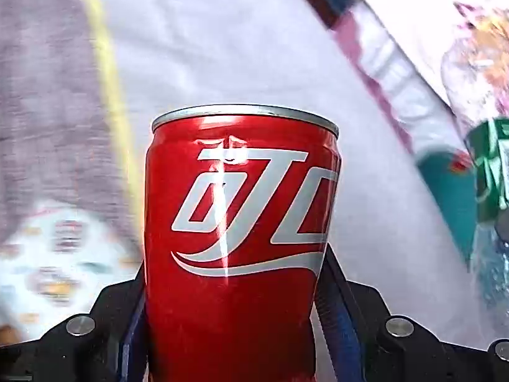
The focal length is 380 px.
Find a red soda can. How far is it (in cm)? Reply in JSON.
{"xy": [239, 254], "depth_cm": 7.8}
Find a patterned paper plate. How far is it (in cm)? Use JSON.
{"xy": [62, 254], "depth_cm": 19.1}
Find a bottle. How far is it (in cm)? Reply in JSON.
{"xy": [500, 191], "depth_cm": 16.3}
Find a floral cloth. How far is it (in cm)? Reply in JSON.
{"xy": [497, 5], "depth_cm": 53.8}
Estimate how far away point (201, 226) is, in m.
0.080
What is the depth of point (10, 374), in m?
0.063
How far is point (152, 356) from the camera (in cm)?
8.4
